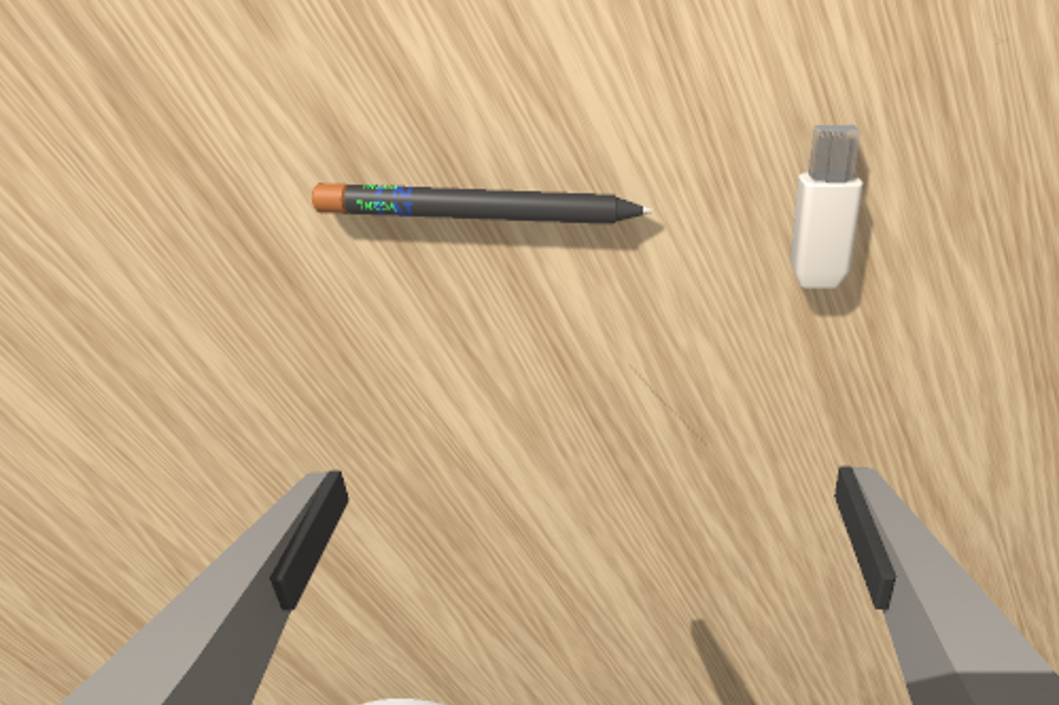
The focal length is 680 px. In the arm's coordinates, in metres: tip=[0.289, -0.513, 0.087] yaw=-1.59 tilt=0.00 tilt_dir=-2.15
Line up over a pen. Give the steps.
Pen: pixel (474, 204)
Where the gripper would land: (605, 248)
Gap right in the picture ≈ -0.038 m
Gap up in the picture ≈ 0.020 m
Picture right, in the arm's axes = (cos(yaw), sin(yaw)) = (cos(-1.59), sin(-1.59)) = (-0.019, -1.000)
Picture up, in the arm's axes = (-sin(yaw), cos(yaw)) = (1.000, -0.019)
Move = gap right × picture right + gap up × picture up = -0.038 × (-0.019, -1.000) + 0.020 × (1.000, -0.019) = (0.021, 0.038) m
Goal = tip + move = (0.289, -0.513) + (0.021, 0.038) = (0.310, -0.475) m
Length of the move = √(0.021² + 0.038²) = 0.043 m
Lined up before the move (within 0.02 m)? 0.043 ≥ 0.02, so no
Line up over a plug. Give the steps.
Plug: pixel (826, 209)
Where the gripper would land: (605, 248)
Gap right in the picture ≈ 0.067 m
Gap up in the picture ≈ 0.016 m
Picture right, in the arm's axes = (cos(yaw), sin(yaw)) = (cos(-1.59), sin(-1.59)) = (-0.019, -1.000)
Picture up, in the arm's axes = (-sin(yaw), cos(yaw)) = (1.000, -0.019)
Move = gap right × picture right + gap up × picture up = 0.067 × (-0.019, -1.000) + 0.016 × (1.000, -0.019) = (0.015, -0.067) m
Goal = tip + move = (0.289, -0.513) + (0.015, -0.067) = (0.304, -0.580) m
Length of the move = √(0.015² + (-0.067)²) = 0.069 m
Lined up before the move (within 0.02 m)? 0.069 ≥ 0.02, so no
